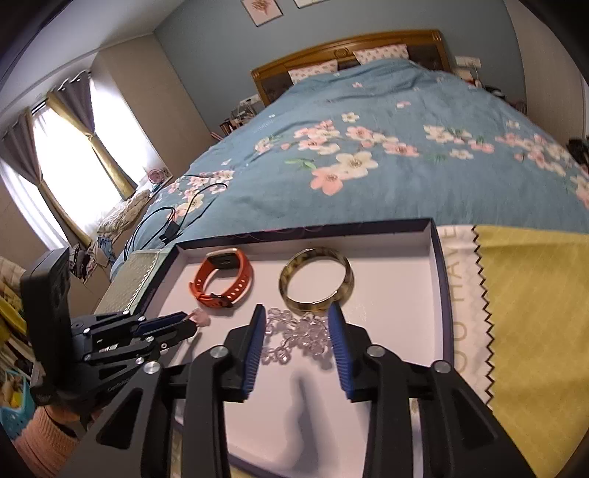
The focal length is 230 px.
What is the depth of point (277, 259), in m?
0.22
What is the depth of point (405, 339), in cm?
13.0
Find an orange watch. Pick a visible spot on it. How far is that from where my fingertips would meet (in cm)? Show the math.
Where the fingertips would meet: at (297, 317), depth ≈ 12.9 cm
Orange watch: at (225, 259), depth ≈ 22.8 cm
Ahead = object depth - fingertip depth = 22.8 - 12.9 = 9.9 cm
Right of the fingertips ≈ -7.4 cm
Down from the fingertips ≈ -3.1 cm
Straight-line distance = √(ahead² + right² + down²) = √(9.9² + (-7.4)² + (-3.1)²) = 12.7 cm
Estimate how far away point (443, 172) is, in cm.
32.9
